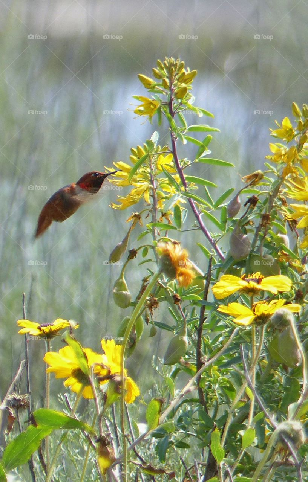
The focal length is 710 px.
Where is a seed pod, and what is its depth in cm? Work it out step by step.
Location: (133, 332)
Edges: (130, 316), (130, 356)
Size in the image = 356 - 316 = 40 px
Actual size: about 3.7 cm
Distance = focal length * actual size / size in the image = 710 * 3.7 / 40 = 65.7 cm
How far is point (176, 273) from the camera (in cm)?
50.6
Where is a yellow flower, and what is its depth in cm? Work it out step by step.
Location: (256, 311)
Edges: (218, 310), (300, 306)
Size in the image = sqrt((300 - 218)^2 + (310 - 306)^2) = 82 px
Actual size: about 6.2 cm
Distance = focal length * actual size / size in the image = 710 * 6.2 / 82 = 53.7 cm
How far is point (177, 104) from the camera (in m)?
0.734
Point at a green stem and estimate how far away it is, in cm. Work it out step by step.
Location: (46, 406)
Edges: (46, 472), (48, 339)
Size in the image = sqrt((48 - 46)^2 + (472 - 339)^2) = 133 px
Actual size: about 10.4 cm
Distance = focal length * actual size / size in the image = 710 * 10.4 / 133 = 55.5 cm
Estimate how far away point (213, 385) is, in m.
0.692
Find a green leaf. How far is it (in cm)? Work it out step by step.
Location: (58, 421)
Edges: (32, 414), (94, 430)
Size in the image = sqrt((94 - 32)^2 + (430 - 414)^2) = 64 px
Actual size: about 4.4 cm
Distance = focal length * actual size / size in the image = 710 * 4.4 / 64 = 48.8 cm
